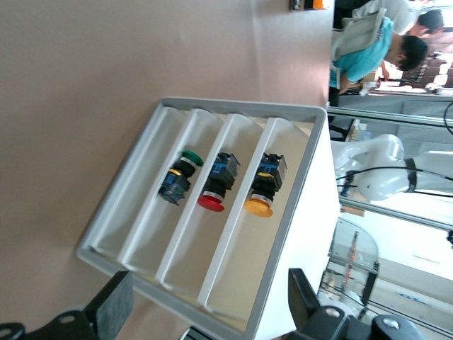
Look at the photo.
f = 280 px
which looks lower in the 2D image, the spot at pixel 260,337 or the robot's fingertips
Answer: the spot at pixel 260,337
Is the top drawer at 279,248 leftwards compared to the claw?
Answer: no
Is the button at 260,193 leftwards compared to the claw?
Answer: no
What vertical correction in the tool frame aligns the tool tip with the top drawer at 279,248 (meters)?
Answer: down 0.025 meters
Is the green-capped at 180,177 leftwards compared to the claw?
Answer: yes
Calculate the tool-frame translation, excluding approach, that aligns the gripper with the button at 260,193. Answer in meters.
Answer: right 0.049 meters; up 0.022 meters
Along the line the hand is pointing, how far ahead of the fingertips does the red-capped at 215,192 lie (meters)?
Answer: ~0.197 meters
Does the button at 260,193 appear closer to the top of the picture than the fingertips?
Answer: yes
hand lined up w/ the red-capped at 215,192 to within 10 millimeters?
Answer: no
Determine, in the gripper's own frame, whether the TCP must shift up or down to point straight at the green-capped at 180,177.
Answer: up
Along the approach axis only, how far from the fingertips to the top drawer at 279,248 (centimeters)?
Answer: ~11.5 centimeters
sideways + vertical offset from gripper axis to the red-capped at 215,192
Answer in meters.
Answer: left 0.007 meters; up 0.020 meters
